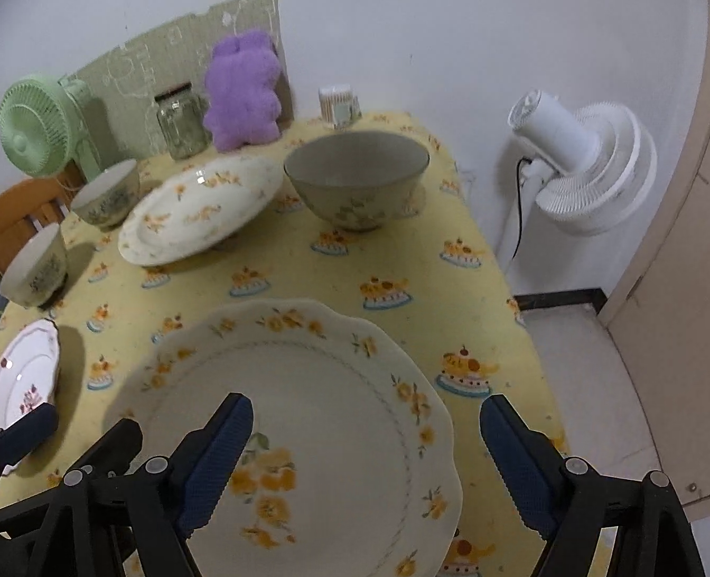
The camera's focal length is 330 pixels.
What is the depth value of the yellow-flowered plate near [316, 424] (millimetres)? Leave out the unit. 175
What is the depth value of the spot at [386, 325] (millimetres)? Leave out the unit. 228
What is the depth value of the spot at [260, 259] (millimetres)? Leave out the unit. 289
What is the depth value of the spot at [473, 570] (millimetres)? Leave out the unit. 113
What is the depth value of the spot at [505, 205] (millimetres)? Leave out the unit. 737
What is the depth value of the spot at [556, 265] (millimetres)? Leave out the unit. 929
